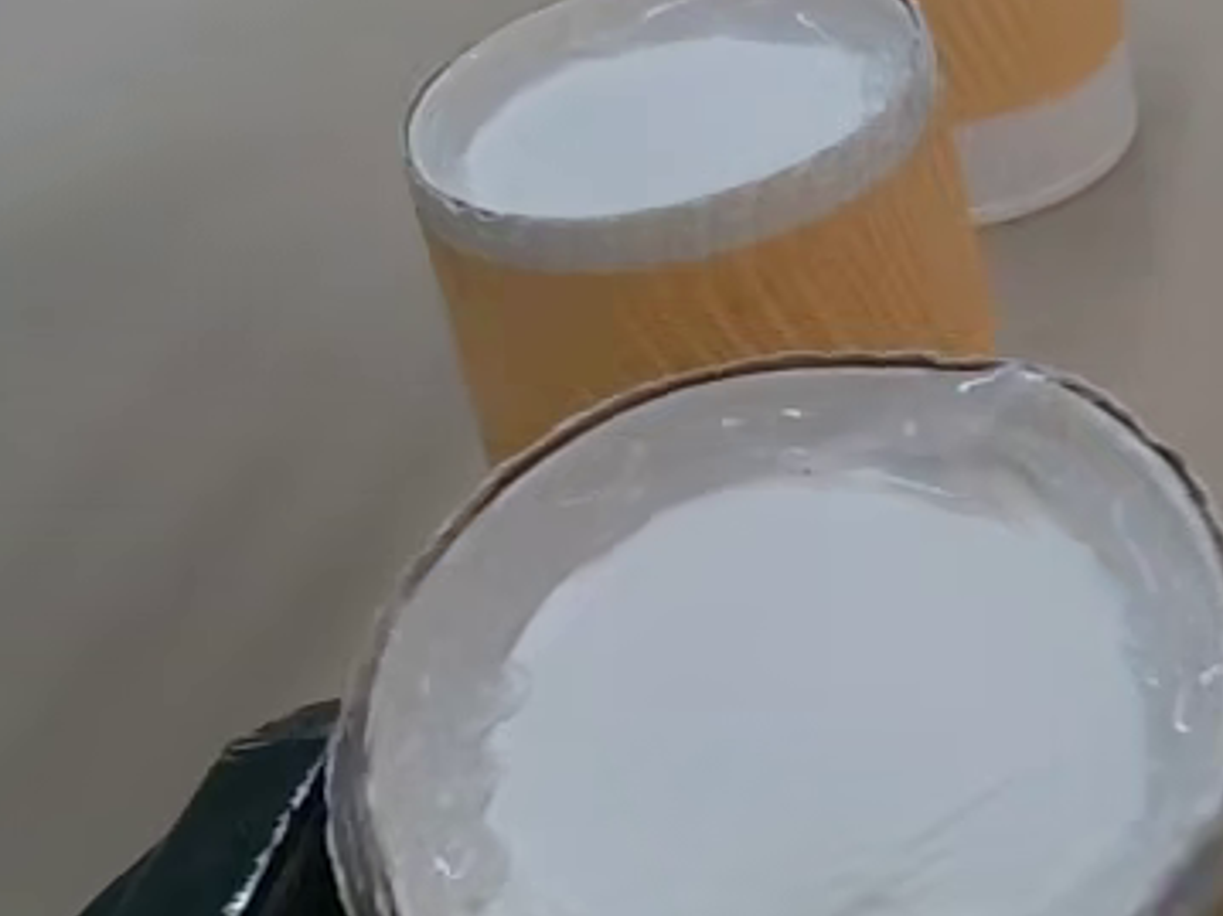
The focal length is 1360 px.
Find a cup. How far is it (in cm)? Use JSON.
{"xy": [683, 171], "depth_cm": 12.3}
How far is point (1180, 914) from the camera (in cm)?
6.5
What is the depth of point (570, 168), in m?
0.127
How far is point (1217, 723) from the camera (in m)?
0.070
